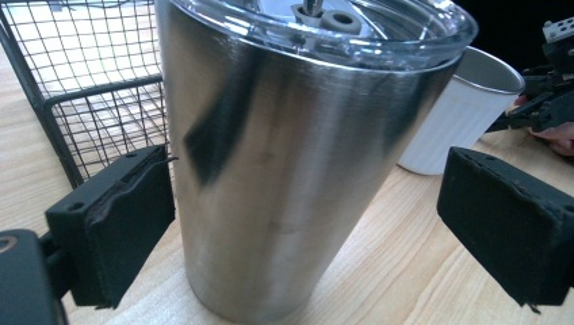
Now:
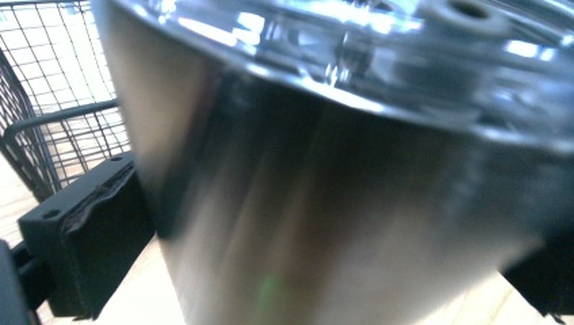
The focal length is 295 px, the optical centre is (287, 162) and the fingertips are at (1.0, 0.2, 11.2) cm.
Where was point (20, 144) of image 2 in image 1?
[56, 117]
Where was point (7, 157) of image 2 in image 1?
[47, 130]
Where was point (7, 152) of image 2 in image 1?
[47, 124]
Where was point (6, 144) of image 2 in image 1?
[46, 114]
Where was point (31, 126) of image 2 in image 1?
[65, 101]
